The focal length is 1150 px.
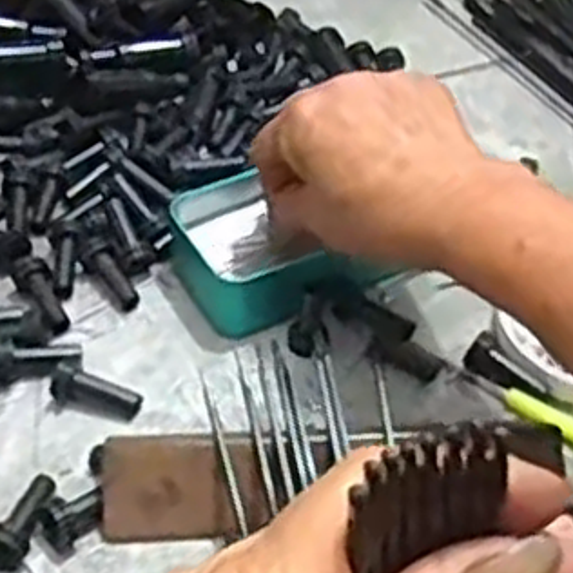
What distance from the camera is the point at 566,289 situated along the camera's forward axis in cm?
38.3

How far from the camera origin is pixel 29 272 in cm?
53.9

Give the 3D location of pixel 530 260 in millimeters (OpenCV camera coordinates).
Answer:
(84, -9, 396)

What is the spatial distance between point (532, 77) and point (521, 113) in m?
0.036

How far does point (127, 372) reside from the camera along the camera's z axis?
51.0 centimetres

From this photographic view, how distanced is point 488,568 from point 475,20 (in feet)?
1.825

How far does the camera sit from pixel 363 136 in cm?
46.1

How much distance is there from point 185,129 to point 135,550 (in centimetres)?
24.5

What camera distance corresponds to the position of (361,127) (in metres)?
0.464

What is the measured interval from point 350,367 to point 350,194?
4.06 inches

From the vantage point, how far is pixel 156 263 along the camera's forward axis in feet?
1.840

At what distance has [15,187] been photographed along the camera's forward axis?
1.917 ft

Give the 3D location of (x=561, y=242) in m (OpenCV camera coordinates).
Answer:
(0.095, -0.015, 0.395)

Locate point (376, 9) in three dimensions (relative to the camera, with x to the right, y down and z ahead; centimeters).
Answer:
(5.9, -18.2, 74.5)

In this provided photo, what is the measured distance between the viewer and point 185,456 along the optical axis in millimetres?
450

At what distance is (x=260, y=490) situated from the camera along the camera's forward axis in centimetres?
44.3
